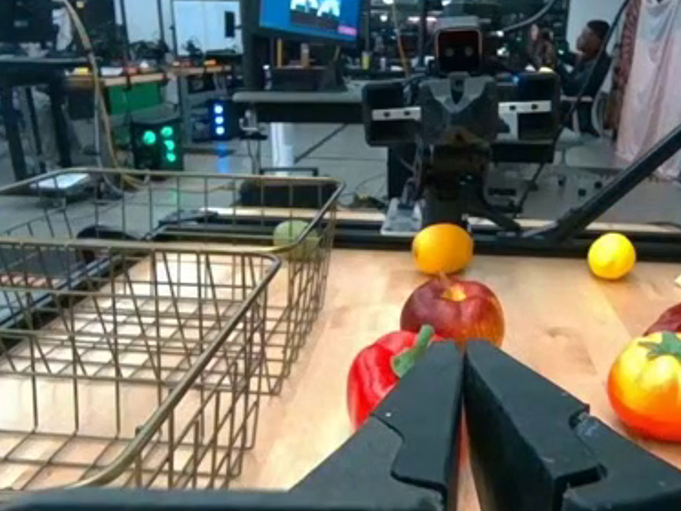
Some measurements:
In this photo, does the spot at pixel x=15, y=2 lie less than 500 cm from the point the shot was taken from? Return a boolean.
True

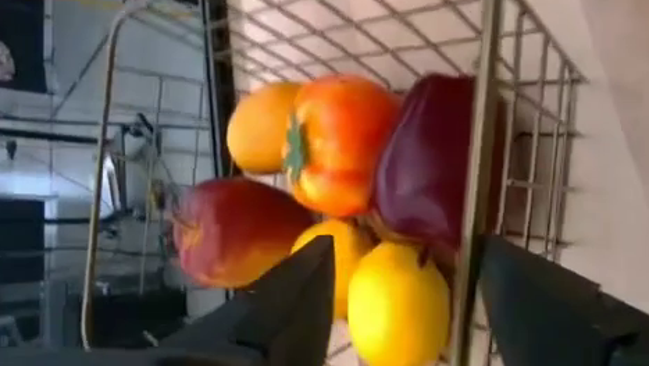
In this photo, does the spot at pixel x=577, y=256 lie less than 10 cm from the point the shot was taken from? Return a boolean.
False

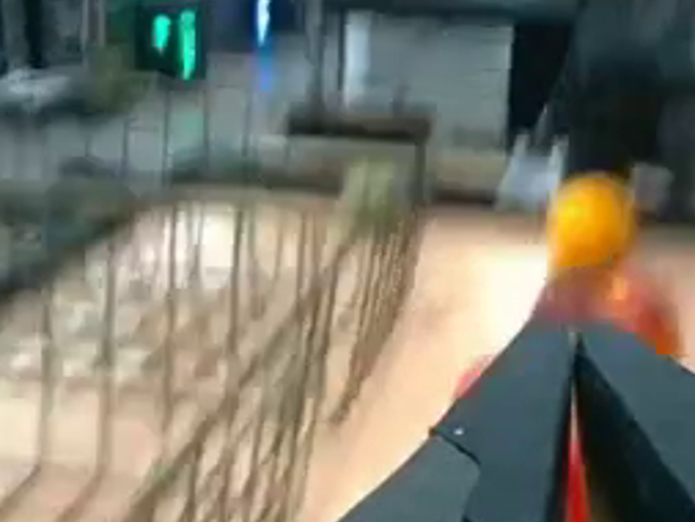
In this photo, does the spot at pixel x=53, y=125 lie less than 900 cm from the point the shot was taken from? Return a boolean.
True

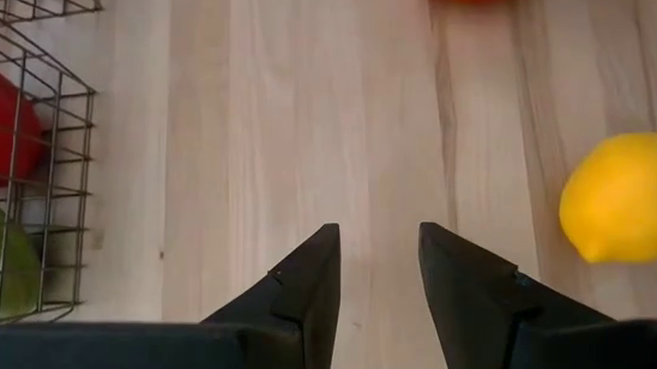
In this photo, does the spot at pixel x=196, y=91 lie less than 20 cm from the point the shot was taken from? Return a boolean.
False

